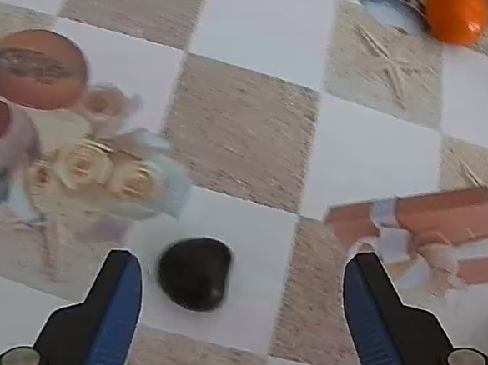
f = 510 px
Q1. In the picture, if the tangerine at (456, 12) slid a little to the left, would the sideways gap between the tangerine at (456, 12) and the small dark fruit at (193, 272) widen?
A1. no

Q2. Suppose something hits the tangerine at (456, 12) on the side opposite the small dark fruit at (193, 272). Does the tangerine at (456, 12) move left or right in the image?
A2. left

